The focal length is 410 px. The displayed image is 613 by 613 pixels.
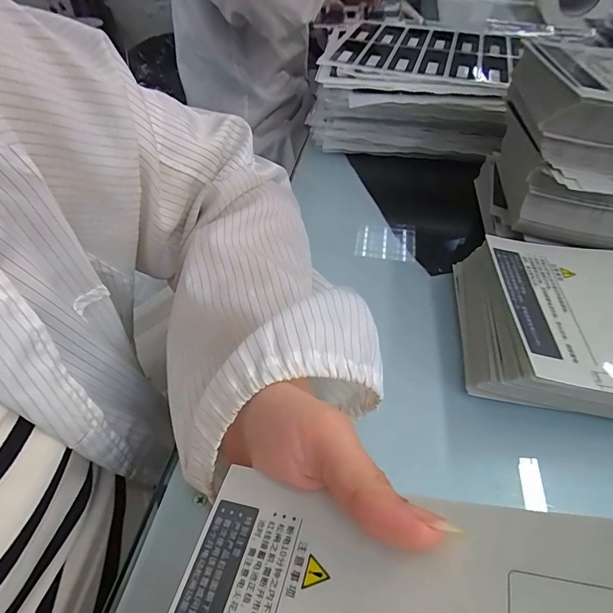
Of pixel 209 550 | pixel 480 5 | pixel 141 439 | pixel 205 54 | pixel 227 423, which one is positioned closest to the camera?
pixel 209 550

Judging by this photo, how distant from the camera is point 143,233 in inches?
10.94

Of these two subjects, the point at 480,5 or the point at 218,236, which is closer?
the point at 218,236

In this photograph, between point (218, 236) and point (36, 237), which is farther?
point (218, 236)

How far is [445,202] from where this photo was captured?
0.48m

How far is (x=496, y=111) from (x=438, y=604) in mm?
442

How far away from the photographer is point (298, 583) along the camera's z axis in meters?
0.14

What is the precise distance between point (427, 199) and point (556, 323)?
278 millimetres

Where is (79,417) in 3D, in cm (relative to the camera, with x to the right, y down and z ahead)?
(-13.2, 6.5, 23.6)

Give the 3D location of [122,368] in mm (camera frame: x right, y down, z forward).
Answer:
(-136, 46, 300)

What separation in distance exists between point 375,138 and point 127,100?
0.33m

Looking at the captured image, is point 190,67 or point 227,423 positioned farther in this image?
point 190,67

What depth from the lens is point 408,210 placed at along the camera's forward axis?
51.7cm

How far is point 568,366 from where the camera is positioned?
22.8cm

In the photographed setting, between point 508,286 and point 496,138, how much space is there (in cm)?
25.4

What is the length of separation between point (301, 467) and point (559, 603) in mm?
88

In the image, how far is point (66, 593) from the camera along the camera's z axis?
0.25 metres

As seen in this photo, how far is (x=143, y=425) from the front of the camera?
322 mm

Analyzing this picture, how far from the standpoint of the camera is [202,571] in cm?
16.0

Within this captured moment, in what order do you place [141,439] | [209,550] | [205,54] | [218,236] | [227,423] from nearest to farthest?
[209,550] < [227,423] < [218,236] < [141,439] < [205,54]

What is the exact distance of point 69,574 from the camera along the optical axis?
254 millimetres

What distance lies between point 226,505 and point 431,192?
424 millimetres

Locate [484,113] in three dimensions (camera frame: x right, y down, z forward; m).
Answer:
(0.183, -0.199, 0.418)
